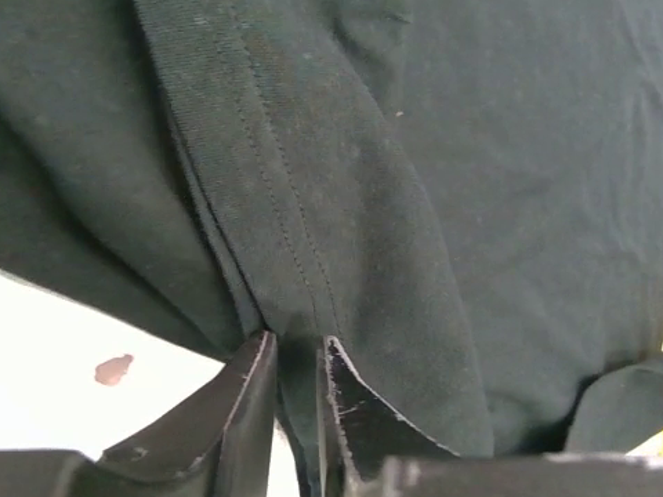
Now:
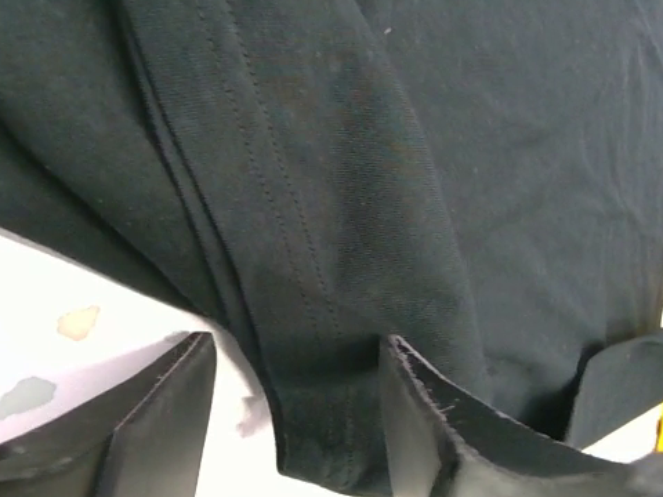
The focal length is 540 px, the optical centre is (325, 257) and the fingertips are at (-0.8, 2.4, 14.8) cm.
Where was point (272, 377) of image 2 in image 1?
[295, 427]
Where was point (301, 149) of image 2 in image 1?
[327, 225]
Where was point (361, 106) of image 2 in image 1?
[378, 186]
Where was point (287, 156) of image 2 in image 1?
[315, 232]
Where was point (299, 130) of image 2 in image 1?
[325, 209]
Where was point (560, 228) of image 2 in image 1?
[560, 270]
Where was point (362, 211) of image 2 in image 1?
[378, 275]
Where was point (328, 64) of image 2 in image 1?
[350, 151]
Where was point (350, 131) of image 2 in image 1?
[368, 207]
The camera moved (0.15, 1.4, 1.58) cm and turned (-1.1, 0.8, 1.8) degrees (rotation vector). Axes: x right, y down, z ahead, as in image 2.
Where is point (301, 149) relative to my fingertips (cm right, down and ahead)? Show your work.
Match in image 1: (327, 225)
Lens distortion: small
Corrected for the turn = (327, 225) rotated by (1.1, -0.8, -1.8) degrees = (318, 215)
Shift in y = 215 - 149 = 66 px
Pixels from centre = 215 - 257 = -42 px
Depth = (focal length * move down - pixels from centre * move ahead) / shift = (540 * 1.4 - (-42) * 1.58) / 66 = (756 - (-66.36)) / 66 = 822.36 / 66 = 12.5 cm
Right of the camera = (x - centre x) * depth / focal length = (301 - 325) * 12.5 / 540 = -0.6 cm
Down from the camera = (y - centre y) * depth / focal length = (149 - 257) * 12.5 / 540 = -2.5 cm
Offset = (right, down, depth) - fingertips = (-0.6, -2.5, 12.5) - (-0.8, 2.4, 14.8) = (0.2, -4.9, -2.3) cm
Between the fingers? no
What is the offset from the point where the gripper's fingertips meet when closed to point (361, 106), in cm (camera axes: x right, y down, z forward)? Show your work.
Match in image 1: (378, 186)
Lens distortion: small
Corrected for the turn = (378, 186) rotated by (1.1, -0.8, -1.8) degrees = (368, 174)
Shift in y = 174 - 106 = 68 px
Pixels from centre = 174 - 257 = -83 px
Depth = (focal length * move down - pixels from centre * move ahead) / shift = (540 * 1.4 - (-83) * 1.58) / 68 = (756 - (-131.14)) / 68 = 887.14 / 68 = 13.0 cm
Right of the camera = (x - centre x) * depth / focal length = (361 - 325) * 13.0 / 540 = 0.9 cm
Down from the camera = (y - centre y) * depth / focal length = (106 - 257) * 13.0 / 540 = -3.6 cm
Offset = (right, down, depth) - fingertips = (0.9, -3.6, 13.0) - (-0.8, 2.4, 14.8) = (1.7, -6.0, -1.8) cm
Between the fingers? no
